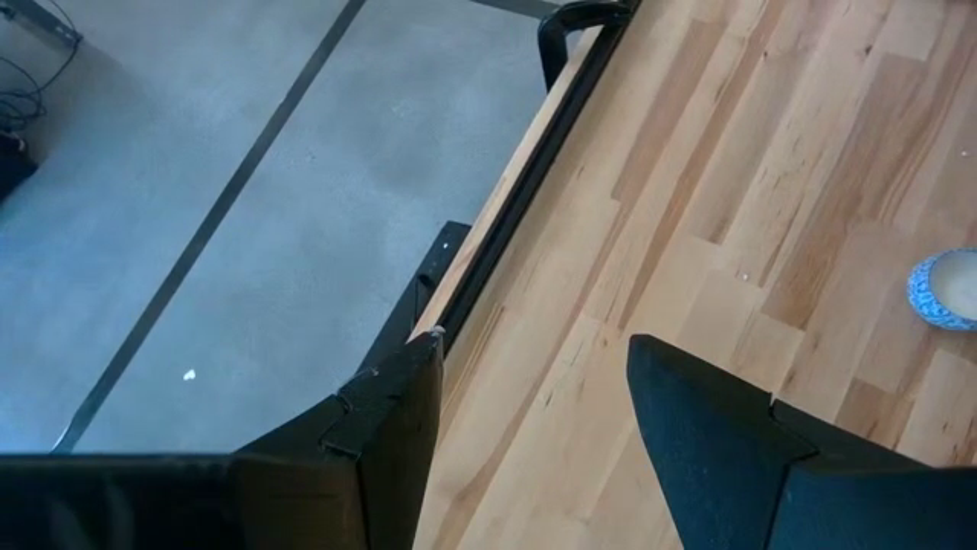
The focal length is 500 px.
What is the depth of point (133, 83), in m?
2.11
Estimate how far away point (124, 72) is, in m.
2.15
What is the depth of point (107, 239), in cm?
187.2
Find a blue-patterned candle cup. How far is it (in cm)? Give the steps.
Position in the image: (941, 287)
Edge pixels: (941, 254), (941, 326)
Apparent size = 326 - 254 = 72 px
True size: about 5.6 cm
Distance from the camera = focal length * true size / apparent size = 500 * 5.6 / 72 = 38.9 cm
